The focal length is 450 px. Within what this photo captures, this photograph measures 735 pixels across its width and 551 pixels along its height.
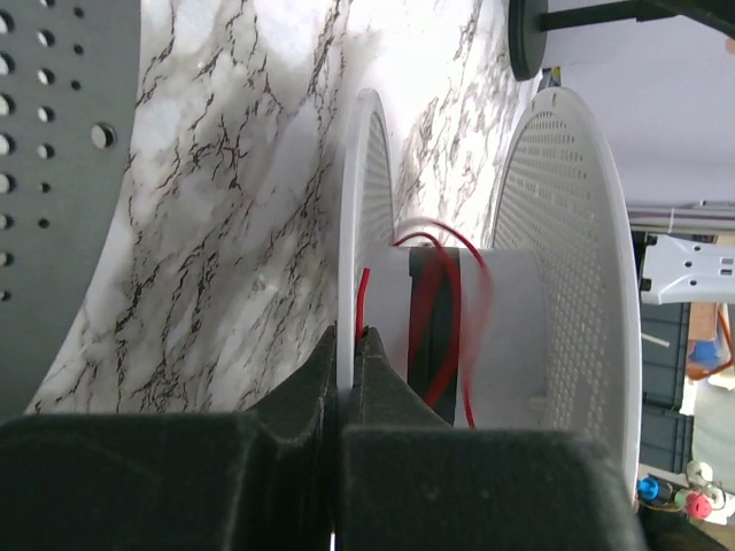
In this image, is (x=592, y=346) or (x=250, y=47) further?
(x=250, y=47)

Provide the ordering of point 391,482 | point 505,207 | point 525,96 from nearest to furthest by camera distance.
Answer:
1. point 391,482
2. point 505,207
3. point 525,96

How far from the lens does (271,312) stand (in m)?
0.197

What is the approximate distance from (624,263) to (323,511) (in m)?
0.089

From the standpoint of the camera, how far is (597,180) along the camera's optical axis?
0.393ft

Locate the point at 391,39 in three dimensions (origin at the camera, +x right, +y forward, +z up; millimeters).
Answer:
(12, 253, 137)

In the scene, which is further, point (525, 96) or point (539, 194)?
point (525, 96)

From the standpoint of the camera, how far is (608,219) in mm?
115

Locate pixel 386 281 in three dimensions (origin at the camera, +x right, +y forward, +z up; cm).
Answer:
(0.6, 16.6, 0.0)

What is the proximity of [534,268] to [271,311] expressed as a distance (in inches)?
4.34

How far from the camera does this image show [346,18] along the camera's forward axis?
21.5 cm

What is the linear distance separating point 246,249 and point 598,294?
12.7 centimetres

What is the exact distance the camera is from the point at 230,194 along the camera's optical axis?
16.8cm

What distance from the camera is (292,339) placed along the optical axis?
21.1 centimetres

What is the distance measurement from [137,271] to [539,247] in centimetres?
13.8

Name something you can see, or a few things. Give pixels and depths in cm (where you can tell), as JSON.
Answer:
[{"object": "white spool", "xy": [563, 219], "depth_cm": 14.5}, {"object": "red cable", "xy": [455, 333]}]

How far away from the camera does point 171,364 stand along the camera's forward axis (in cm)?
15.5

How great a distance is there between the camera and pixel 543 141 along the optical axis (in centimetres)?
16.0
